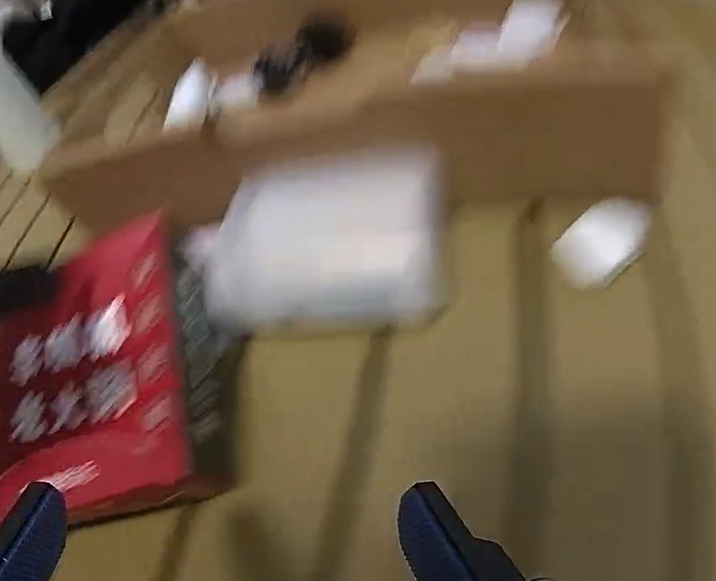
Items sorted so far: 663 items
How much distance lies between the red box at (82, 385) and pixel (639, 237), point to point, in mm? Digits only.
215
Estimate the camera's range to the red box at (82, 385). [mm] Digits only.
160
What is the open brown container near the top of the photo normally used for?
Holding or storing items
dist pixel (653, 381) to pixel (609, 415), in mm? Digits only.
21
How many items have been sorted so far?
663 items
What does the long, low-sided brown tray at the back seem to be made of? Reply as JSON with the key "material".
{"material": "cardboard"}
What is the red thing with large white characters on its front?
A printed package
